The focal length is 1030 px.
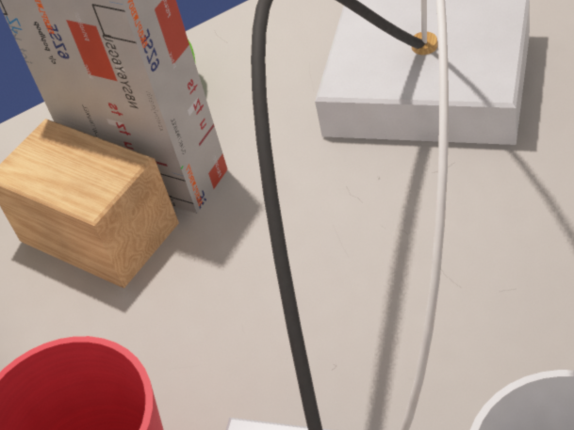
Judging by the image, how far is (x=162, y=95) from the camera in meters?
0.55

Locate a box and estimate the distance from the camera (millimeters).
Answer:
(110, 49), 533 millimeters

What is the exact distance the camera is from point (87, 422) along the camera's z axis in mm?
476

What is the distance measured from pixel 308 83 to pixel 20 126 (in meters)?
0.20

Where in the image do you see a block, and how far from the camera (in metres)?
[84,200], 0.557 metres

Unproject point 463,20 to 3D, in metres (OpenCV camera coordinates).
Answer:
(0.110, -0.121, 0.640)

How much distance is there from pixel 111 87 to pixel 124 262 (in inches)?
3.85

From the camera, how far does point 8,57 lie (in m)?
2.27

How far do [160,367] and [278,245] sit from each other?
0.475 ft

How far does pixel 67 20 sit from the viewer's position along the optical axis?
20.94 inches

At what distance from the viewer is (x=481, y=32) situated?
2.067 ft

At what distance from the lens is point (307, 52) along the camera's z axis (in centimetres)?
69.9

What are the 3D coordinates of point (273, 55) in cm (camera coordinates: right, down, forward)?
(-0.9, -10.9, 70.2)

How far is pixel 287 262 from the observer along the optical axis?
0.44 metres

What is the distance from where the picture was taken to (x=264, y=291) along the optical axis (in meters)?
0.57

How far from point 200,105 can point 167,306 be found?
0.12 meters
